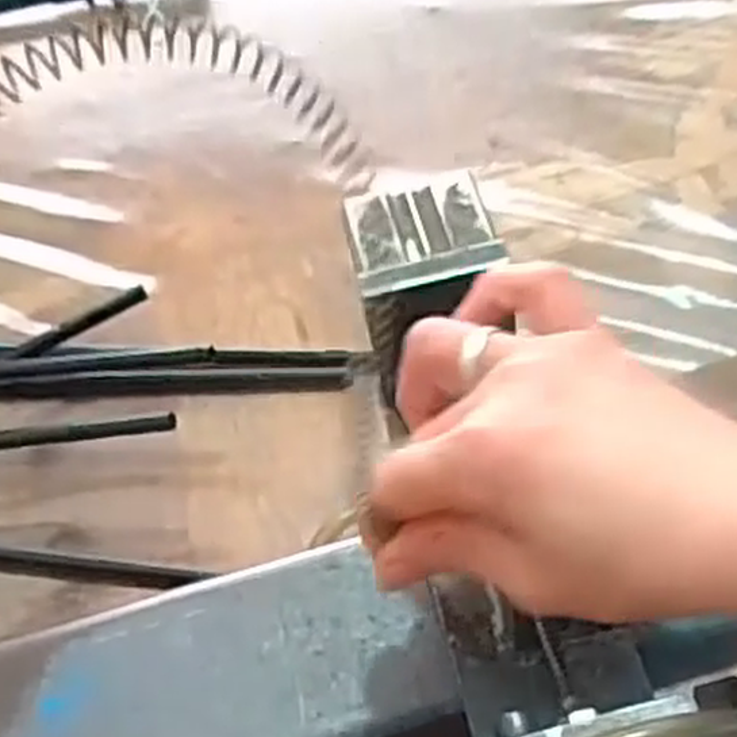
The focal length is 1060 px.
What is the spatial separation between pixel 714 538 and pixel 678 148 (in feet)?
1.377

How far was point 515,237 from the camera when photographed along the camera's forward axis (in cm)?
59.5

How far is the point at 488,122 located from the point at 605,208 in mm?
111

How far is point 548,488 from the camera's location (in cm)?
26.9

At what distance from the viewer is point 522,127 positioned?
2.173 feet

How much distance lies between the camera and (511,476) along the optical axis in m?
0.273

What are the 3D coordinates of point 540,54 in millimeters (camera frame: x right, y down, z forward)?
(112, -200, 699)

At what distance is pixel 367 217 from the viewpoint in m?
0.405

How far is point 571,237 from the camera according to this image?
59.2 centimetres

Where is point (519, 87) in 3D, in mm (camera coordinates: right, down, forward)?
(97, -176, 688)

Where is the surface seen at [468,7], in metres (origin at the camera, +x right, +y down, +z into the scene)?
(0.070, -0.241, 0.741)

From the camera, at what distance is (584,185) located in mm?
616

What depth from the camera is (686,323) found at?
534 millimetres

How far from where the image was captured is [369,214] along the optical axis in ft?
1.329
